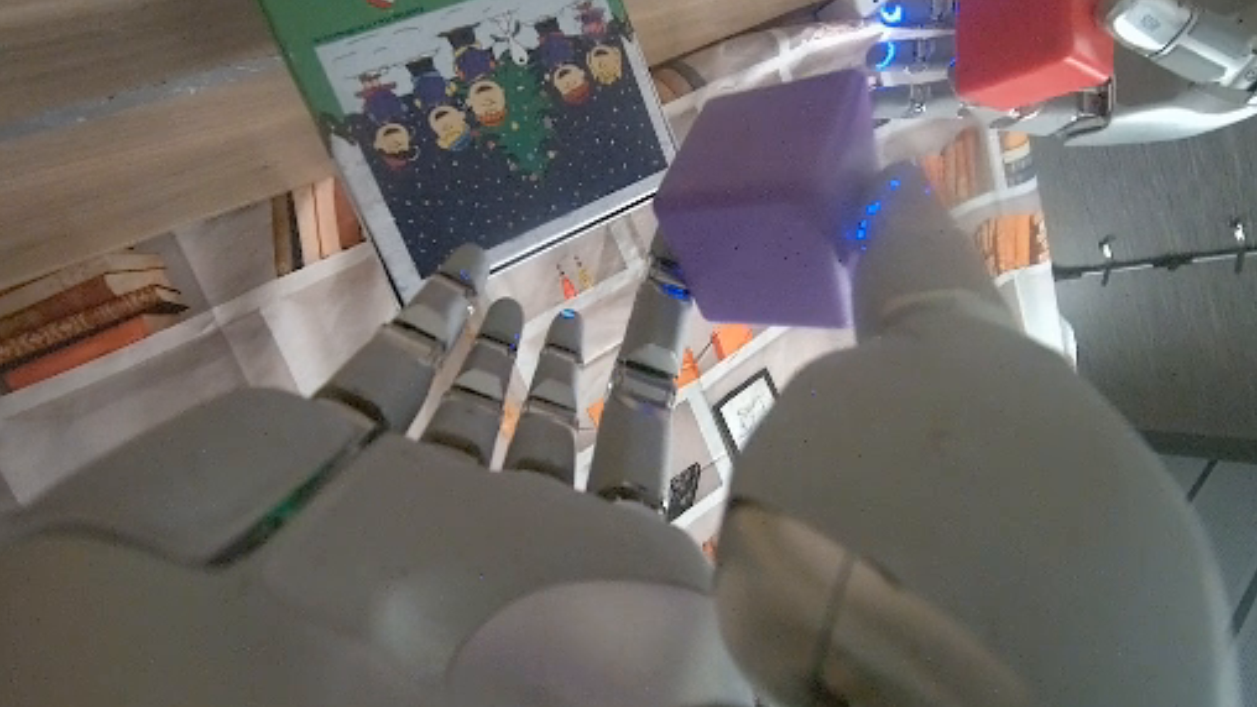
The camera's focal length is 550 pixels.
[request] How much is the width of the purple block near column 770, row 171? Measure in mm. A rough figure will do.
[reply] 43
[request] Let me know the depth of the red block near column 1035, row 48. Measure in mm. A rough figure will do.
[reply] 210
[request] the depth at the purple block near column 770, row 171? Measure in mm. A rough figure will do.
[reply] 115
